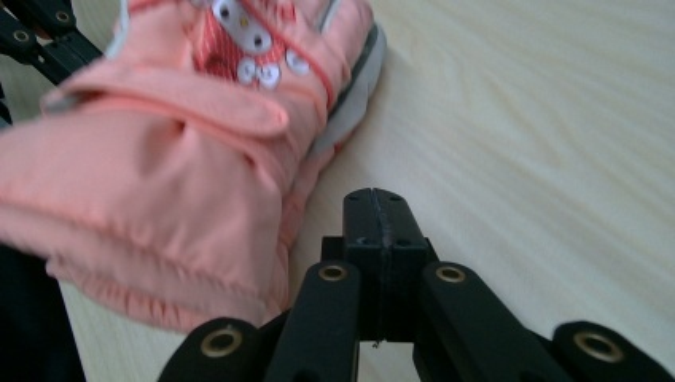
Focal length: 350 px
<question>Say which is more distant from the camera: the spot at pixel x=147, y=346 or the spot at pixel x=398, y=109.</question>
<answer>The spot at pixel x=398, y=109</answer>
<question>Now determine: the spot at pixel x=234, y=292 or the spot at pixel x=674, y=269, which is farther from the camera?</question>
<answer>The spot at pixel x=674, y=269</answer>
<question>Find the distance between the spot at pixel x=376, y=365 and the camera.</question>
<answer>Roughly 140 mm</answer>
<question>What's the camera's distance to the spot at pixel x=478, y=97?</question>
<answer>Roughly 200 mm</answer>
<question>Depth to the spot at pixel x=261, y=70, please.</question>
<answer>Roughly 160 mm</answer>
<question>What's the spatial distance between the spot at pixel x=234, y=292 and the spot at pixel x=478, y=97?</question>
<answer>Roughly 171 mm</answer>
